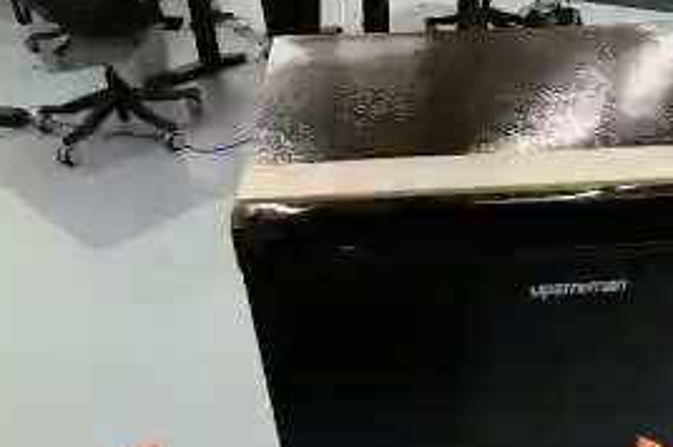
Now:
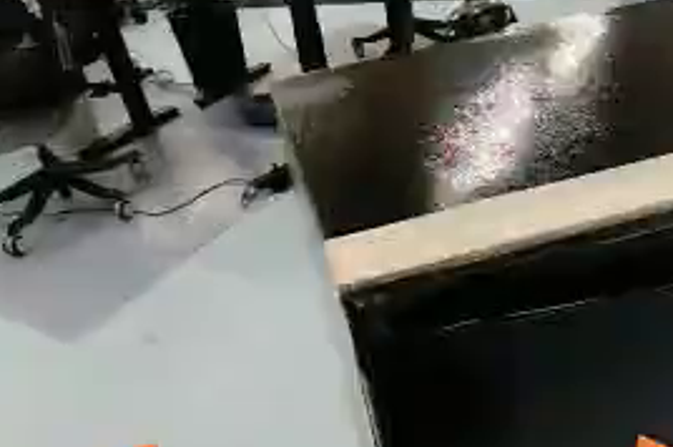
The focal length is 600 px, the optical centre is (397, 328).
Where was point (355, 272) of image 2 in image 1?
[254, 192]
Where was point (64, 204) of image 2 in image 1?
[119, 126]
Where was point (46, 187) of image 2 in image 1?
[106, 106]
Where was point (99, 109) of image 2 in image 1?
[171, 42]
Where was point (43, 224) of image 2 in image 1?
[97, 141]
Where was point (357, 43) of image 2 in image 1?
[430, 23]
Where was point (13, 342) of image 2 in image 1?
[47, 242]
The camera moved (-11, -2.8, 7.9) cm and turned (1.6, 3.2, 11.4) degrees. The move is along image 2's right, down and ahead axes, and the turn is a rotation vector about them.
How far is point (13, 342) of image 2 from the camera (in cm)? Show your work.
Match in image 1: (47, 242)
Lens distortion: small
Without the rotation = (47, 242) rotated by (-1.6, -3.2, -11.4) degrees = (-7, 333)
Shift in x = -7 − 13 = -20 px
Pixels from centre = -7 − 397 = -404 px
Depth = (focal length × move right − pixels from centre × move ahead) / shift = (600 × (-11) − (-404) × 7.9) / (-20) = (-6600 − (-3191.6)) / (-20) = -3408.4 / (-20) = 170.4 cm
